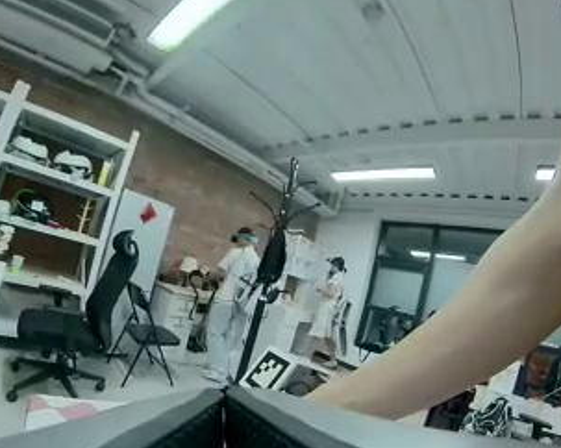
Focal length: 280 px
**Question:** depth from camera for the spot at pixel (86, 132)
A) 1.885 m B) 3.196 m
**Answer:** A)

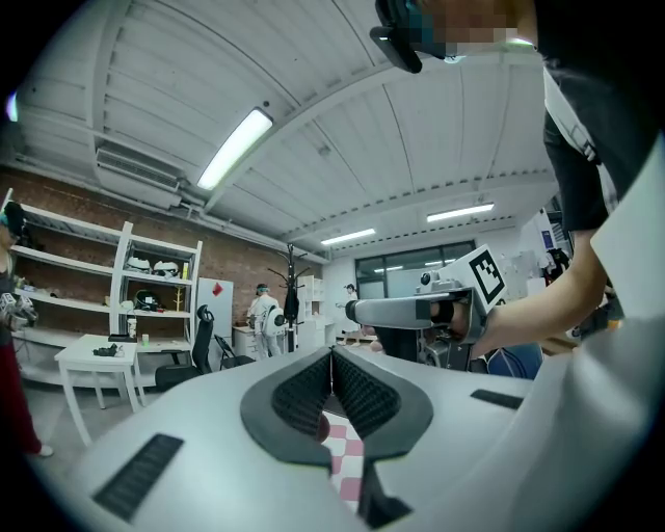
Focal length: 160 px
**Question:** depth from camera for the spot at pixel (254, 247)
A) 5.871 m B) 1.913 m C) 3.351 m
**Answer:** C)

